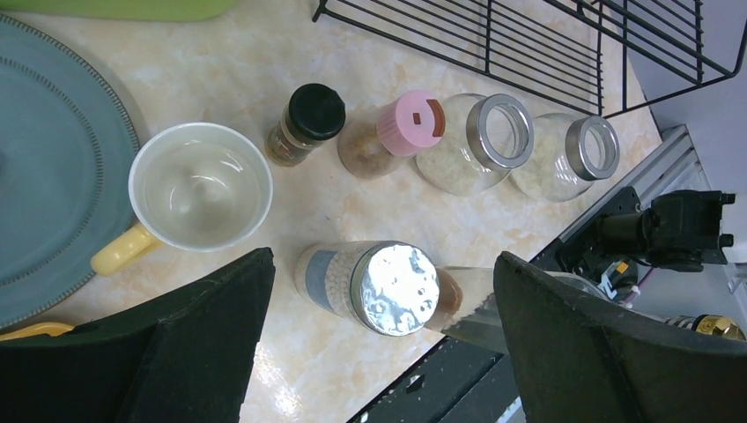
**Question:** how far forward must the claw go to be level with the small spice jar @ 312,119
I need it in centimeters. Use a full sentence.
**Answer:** In the pointing direction, the distance still to close between the jaws and the small spice jar @ 312,119 is 14 centimeters.

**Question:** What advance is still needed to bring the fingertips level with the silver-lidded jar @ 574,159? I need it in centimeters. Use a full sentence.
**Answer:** Ignoring sideways offset, the silver-lidded jar @ 574,159 is ahead of the fingertips along the tool axis by 21 centimeters.

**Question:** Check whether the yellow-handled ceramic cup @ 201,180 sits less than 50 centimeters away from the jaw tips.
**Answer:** Yes.

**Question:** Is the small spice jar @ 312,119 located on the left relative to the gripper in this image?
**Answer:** Yes.

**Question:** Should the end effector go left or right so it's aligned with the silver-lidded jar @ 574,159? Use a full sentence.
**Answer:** Relative to the end effector, the silver-lidded jar @ 574,159 falls on the right.

